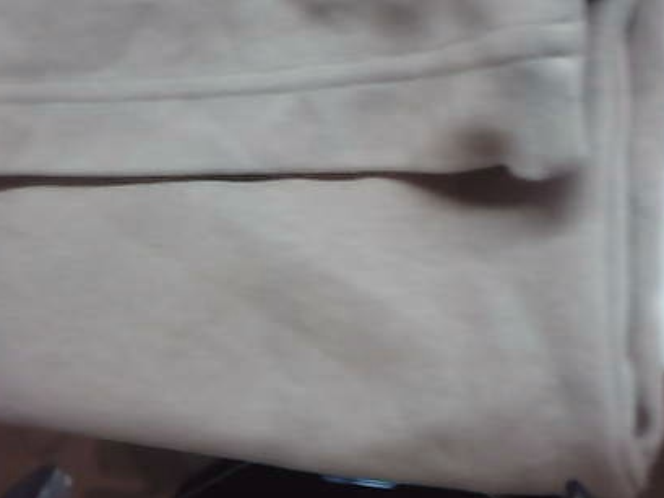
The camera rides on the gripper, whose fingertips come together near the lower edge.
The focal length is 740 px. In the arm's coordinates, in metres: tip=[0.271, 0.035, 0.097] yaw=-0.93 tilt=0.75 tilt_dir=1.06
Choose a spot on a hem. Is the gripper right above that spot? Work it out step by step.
Hem: at (226, 85)
Going straight down, the gripper lands at: (445, 418)
Gap right in the picture ~ -0.057 m
Gap up in the picture ~ 0.076 m
Picture right, in the arm's axes = (cos(yaw), sin(yaw)) = (cos(-0.93), sin(-0.93)) = (0.598, -0.802)
Picture up, in the arm's axes = (-sin(yaw), cos(yaw)) = (0.802, 0.598)
Move = gap right * picture right + gap up * picture up = -0.057 * (0.598, -0.802) + 0.076 * (0.802, 0.598) = (0.027, 0.091) m
Target = tip + move = (0.271, 0.035) + (0.027, 0.091) = (0.298, 0.126) m
Length of the move = sqrt(0.027**2 + 0.091**2) = 0.095 m
Lined up (within 0.02 m)? 0.095 >= 0.02, so no
